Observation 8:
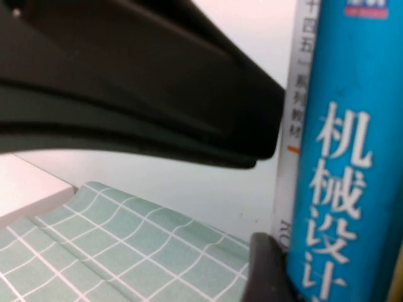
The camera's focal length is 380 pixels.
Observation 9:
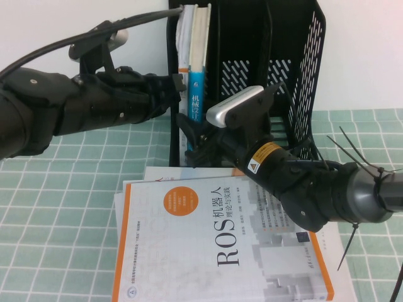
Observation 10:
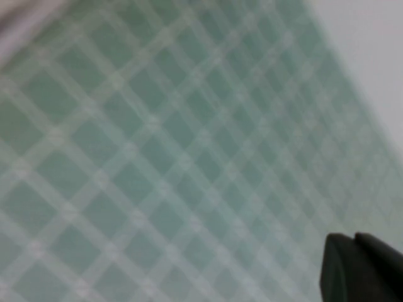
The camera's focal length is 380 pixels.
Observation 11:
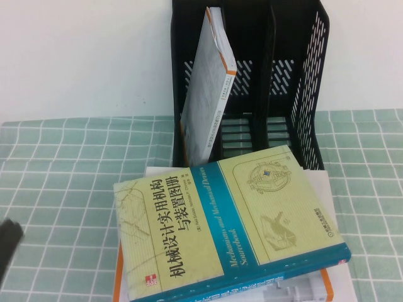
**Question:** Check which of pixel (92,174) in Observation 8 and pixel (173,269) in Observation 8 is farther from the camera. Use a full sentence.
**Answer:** Of pixel (92,174) in Observation 8 and pixel (173,269) in Observation 8, the camera is farther from pixel (92,174) in Observation 8.

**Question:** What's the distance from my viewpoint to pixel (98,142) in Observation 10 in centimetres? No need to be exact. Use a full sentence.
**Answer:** The photo places pixel (98,142) in Observation 10 at a depth of 32 centimetres.

